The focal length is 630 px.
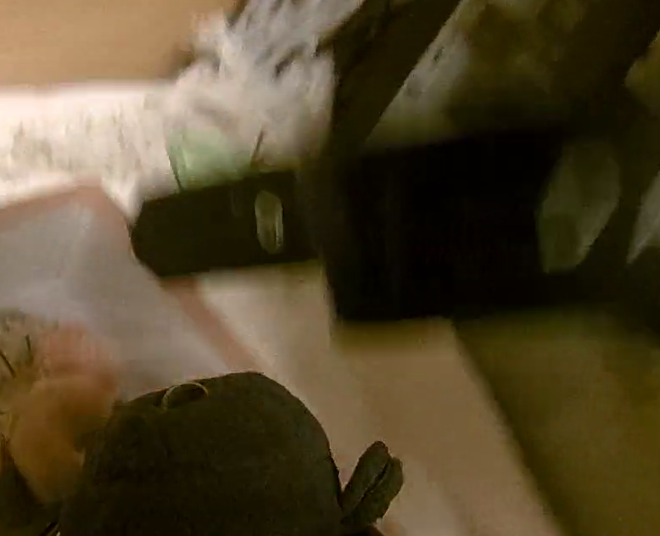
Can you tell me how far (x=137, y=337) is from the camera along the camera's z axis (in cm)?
28.5

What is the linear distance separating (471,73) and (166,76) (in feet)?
0.633

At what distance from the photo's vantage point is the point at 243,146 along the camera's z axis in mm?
376

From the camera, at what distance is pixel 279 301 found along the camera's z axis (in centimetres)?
34.8

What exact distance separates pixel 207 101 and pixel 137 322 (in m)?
0.133

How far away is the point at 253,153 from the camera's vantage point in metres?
0.387

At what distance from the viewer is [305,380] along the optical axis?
0.325 metres

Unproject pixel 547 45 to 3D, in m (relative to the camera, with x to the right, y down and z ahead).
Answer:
(0.138, -0.139, 0.364)

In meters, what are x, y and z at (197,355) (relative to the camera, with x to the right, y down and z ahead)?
(-0.061, 0.041, 0.290)

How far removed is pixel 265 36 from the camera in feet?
1.141

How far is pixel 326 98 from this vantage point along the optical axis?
399 mm

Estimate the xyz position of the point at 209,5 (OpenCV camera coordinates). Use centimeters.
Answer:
(-6.3, -15.4, 34.3)

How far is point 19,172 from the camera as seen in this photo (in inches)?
10.88

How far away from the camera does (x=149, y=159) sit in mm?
337
